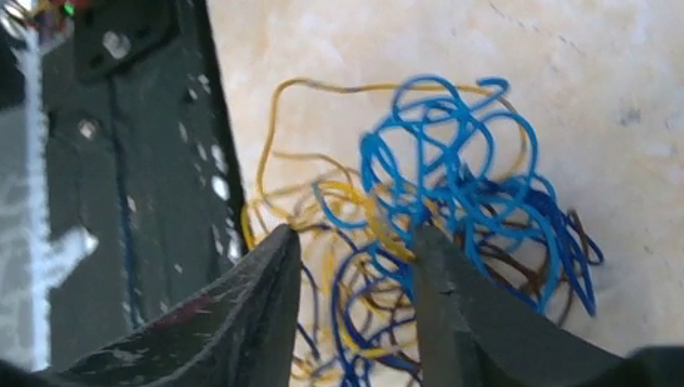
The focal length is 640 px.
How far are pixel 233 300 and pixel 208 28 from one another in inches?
11.26

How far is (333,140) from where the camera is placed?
0.289m

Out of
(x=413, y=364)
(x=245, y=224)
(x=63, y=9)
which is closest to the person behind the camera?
(x=413, y=364)

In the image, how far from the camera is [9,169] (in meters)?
0.388

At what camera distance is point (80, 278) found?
1.095ft

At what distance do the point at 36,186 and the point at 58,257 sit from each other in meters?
0.051

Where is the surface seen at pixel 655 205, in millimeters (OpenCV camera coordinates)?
(108, 4, 216)

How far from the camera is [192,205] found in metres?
0.317

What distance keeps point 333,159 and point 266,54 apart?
0.246 feet

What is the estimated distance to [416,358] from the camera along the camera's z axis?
0.242 meters

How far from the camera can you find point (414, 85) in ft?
0.909

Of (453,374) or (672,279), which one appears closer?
(453,374)

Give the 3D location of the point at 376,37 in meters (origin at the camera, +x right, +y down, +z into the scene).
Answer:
(0.016, -0.072, 0.293)

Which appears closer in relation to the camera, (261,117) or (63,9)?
(261,117)

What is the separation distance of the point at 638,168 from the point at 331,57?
0.484 feet

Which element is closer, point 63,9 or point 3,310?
point 3,310

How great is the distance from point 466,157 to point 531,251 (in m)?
0.048

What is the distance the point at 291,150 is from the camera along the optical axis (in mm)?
299

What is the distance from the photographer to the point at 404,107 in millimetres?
269

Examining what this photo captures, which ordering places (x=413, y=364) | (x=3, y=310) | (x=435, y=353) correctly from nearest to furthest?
(x=435, y=353)
(x=413, y=364)
(x=3, y=310)

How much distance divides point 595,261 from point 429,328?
0.466ft

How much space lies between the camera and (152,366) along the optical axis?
2.82 inches

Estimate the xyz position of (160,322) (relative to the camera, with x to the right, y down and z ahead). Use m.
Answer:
(-0.025, 0.018, 0.092)
